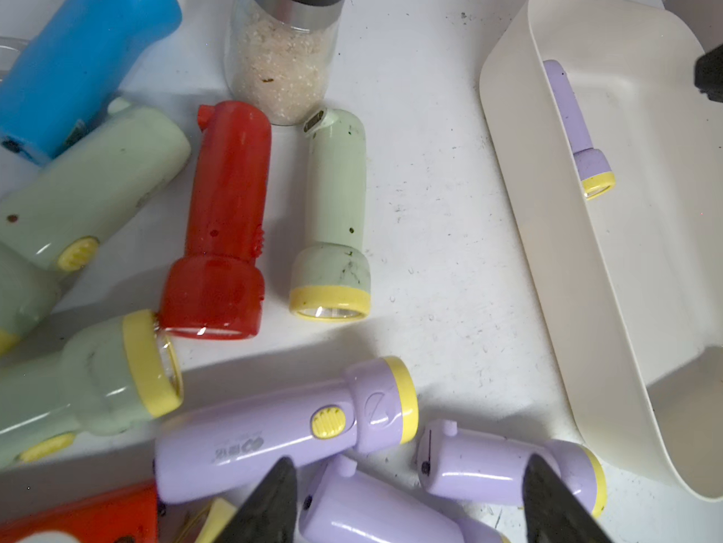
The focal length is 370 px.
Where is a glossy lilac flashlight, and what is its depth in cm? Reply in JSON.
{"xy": [471, 466], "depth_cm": 21.6}
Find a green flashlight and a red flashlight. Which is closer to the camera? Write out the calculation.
Green flashlight: at (330, 269), depth: about 19.7 cm
Red flashlight: at (212, 295), depth: about 17.2 cm
Compare the depths: 17.2 < 19.7
Answer: red flashlight
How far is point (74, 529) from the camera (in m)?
0.144
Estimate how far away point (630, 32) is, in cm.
37.4
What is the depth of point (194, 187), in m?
0.193
